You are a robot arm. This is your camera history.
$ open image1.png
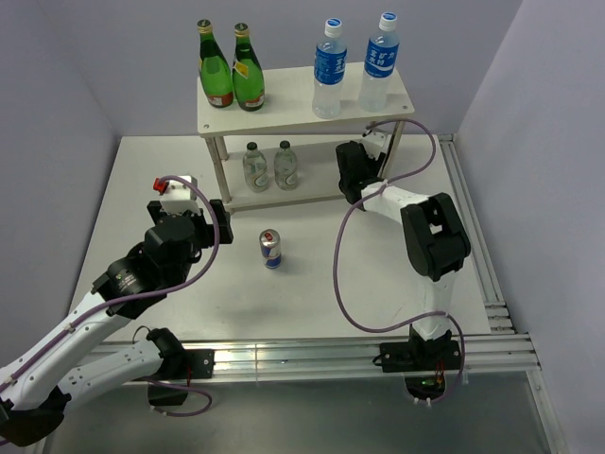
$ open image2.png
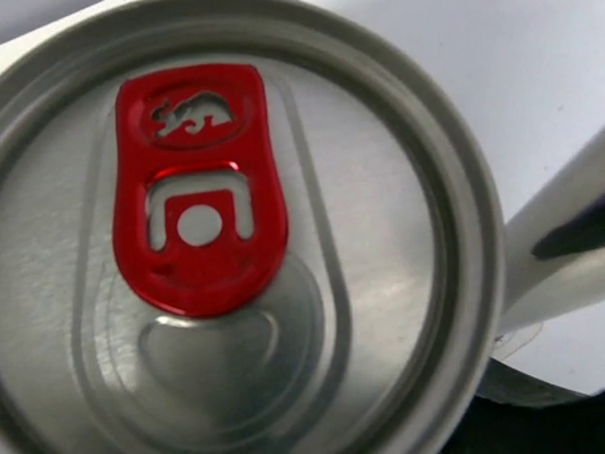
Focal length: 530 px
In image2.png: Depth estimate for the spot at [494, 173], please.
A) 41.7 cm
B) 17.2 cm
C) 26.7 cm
C
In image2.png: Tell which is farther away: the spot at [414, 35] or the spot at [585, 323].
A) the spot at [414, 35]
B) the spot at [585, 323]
A
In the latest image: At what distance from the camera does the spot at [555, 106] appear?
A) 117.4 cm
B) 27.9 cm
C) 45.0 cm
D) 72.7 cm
B
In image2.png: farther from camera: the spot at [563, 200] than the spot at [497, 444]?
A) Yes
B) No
A
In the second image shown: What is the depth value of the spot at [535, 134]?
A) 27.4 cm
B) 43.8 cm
A
